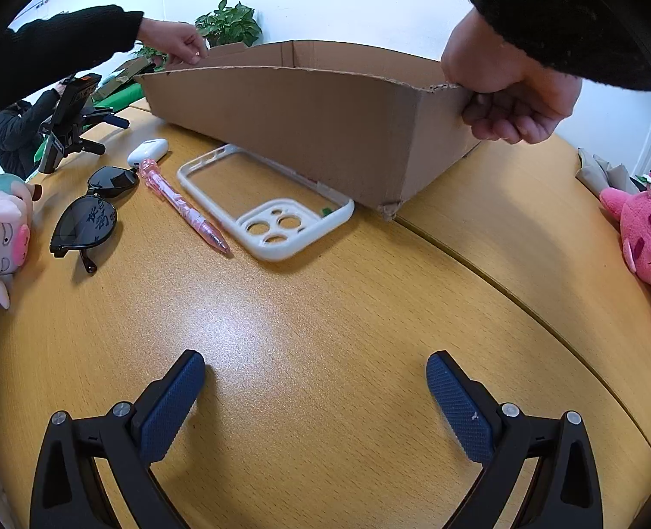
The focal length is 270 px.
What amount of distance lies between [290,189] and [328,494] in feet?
0.617

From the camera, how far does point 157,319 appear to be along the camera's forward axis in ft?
0.410

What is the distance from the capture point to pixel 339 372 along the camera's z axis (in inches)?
4.45

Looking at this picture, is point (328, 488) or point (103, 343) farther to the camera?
point (103, 343)

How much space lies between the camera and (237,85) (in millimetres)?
149

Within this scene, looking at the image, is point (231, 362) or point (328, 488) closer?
point (328, 488)

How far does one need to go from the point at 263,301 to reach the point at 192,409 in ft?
0.218

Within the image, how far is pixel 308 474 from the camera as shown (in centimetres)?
8.3

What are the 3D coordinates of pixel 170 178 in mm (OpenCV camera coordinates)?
(-144, -83, 210)

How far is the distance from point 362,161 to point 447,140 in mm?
69

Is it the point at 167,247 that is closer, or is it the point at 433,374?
the point at 433,374

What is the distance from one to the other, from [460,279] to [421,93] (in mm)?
107

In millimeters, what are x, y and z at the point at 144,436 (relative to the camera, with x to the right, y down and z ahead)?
(-52, 49, 51)

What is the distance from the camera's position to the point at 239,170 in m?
0.207

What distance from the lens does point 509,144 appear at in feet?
1.007

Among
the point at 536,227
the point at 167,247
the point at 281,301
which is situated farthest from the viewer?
the point at 536,227

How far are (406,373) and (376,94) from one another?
0.129m

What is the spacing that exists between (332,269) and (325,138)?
0.076m

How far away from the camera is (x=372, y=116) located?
112mm

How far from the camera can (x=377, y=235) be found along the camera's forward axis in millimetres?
166

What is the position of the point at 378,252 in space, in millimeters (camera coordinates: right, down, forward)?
(32, -7, 158)

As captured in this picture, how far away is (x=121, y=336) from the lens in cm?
11.6

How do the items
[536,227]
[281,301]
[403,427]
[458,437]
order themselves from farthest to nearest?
[536,227] > [281,301] > [403,427] > [458,437]
